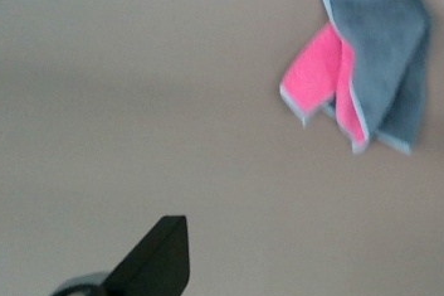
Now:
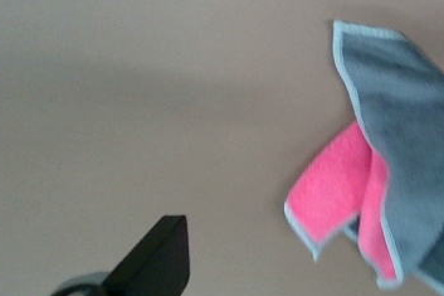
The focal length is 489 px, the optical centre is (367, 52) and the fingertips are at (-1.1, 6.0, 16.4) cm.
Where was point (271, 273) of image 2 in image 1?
[272, 145]
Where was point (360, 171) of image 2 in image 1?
[334, 60]
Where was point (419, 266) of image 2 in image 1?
[380, 127]
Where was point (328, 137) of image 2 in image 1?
[310, 36]
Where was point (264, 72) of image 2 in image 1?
out of view
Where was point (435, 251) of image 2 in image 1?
[392, 114]
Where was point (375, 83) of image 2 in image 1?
out of view
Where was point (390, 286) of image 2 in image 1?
[361, 148]
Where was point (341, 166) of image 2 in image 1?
[320, 57]
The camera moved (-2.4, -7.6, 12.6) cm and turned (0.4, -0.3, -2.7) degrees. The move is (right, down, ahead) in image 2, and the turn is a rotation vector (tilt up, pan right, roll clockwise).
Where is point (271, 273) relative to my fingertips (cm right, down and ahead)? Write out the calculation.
Match in image 1: (272, 145)
Lens distortion: small
Without the rotation = (272, 145) rotated by (-0.4, 0.3, 2.7) degrees = (270, 144)
Shift in y = 144 - 273 = -129 px
Pixels from centre = 144 - 52 = 92 px
Depth = (focal length * move down - pixels from centre * move ahead) / shift = (489 * (-7.6) - 92 * 12.6) / (-129) = (-3716.4 - 1159.2) / (-129) = -4875.6 / (-129) = 37.8 cm
Right of the camera ≈ -7.6 cm
Down from the camera ≈ 17.3 cm
Offset = (right, down, depth) - fingertips = (-7.6, 17.3, 37.8) - (-1.1, 6.0, 16.4) = (-6.5, 11.3, 21.4) cm
Between the fingers? no
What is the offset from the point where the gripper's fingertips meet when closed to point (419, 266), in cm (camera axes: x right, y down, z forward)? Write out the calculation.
Match in image 1: (380, 127)
Lens distortion: small
Without the rotation = (380, 127) rotated by (-0.4, 0.3, 2.7) degrees = (379, 131)
Shift in y = 131 - 266 = -135 px
Pixels from centre = 131 - 52 = 79 px
Depth = (focal length * move down - pixels from centre * move ahead) / shift = (489 * (-7.6) - 79 * 12.6) / (-135) = (-3716.4 - 995.4) / (-135) = -4711.8 / (-135) = 34.9 cm
Right of the camera = (x - centre x) * depth / focal length = (419 - 367) * 34.9 / 489 = 3.7 cm
Down from the camera = (y - centre y) * depth / focal length = (266 - 52) * 34.9 / 489 = 15.3 cm
Offset = (right, down, depth) - fingertips = (3.7, 15.3, 34.9) - (-1.1, 6.0, 16.4) = (4.8, 9.3, 18.5) cm
Between the fingers? no
